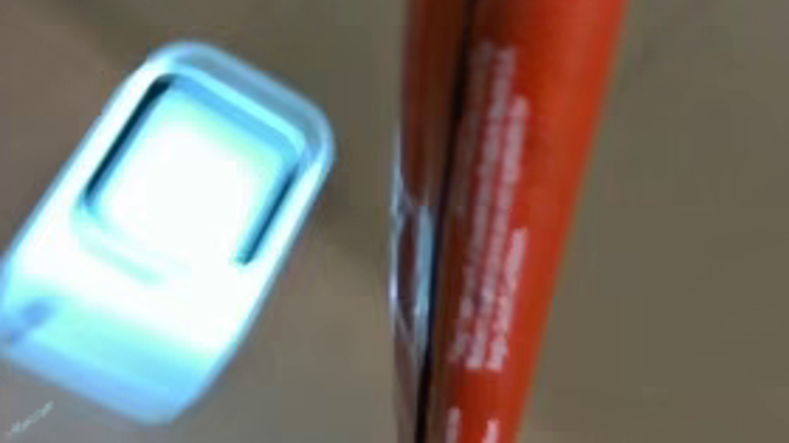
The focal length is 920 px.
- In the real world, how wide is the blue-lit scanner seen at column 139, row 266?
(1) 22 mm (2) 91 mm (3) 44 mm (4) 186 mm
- (2) 91 mm
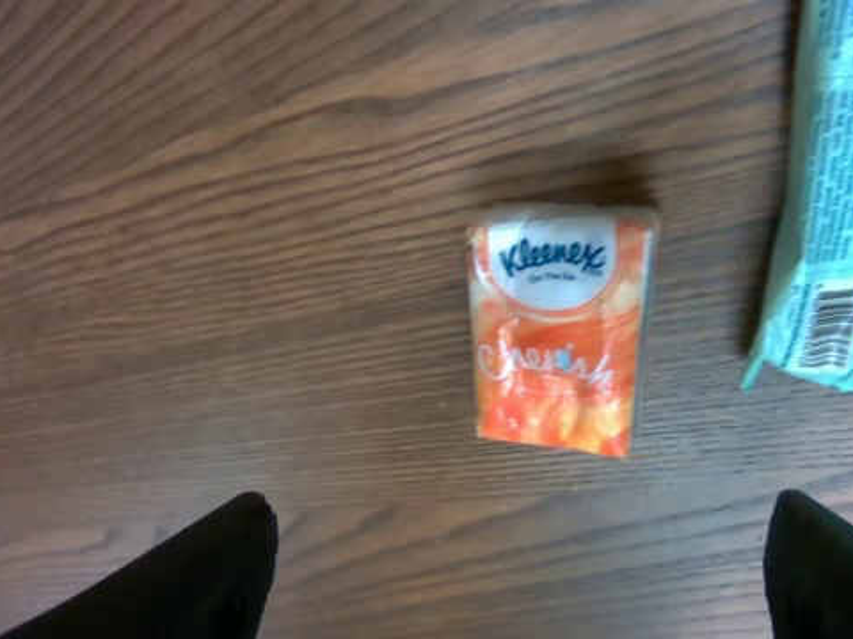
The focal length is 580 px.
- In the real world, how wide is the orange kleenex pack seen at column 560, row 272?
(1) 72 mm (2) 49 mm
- (2) 49 mm
